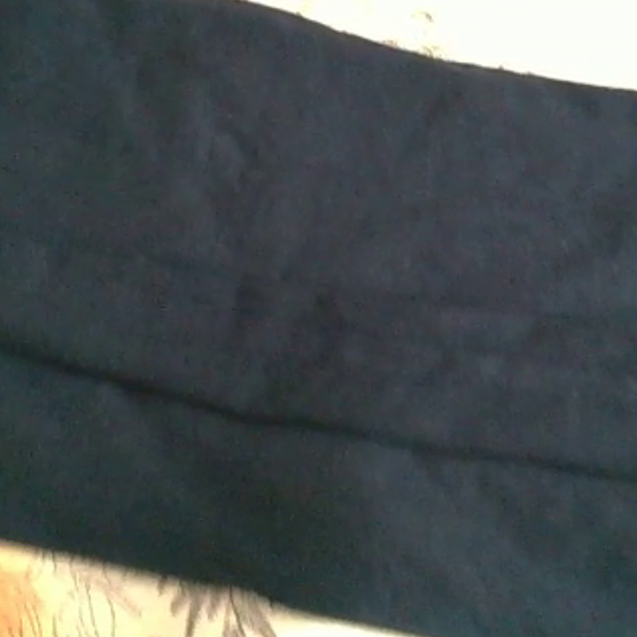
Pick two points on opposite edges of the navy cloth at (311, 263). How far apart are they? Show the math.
Physical span: about 16.8 cm
Edges: (244, 586), (359, 39)
Span in the image = sqrt((359 - 244)^2 + (586 - 39)^2) = 559 px
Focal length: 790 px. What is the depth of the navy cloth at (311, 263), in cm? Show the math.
Distance = focal length * physical span / span in the image = 790 * 16.8 / 559 = 23.7 cm
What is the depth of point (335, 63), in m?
0.254
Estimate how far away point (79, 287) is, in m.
0.222
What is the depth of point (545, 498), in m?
0.205
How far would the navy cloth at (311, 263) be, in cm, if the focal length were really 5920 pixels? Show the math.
Distance = focal length * physical span / span in the image = 5920 * 16.8 / 559 = 177.9 cm
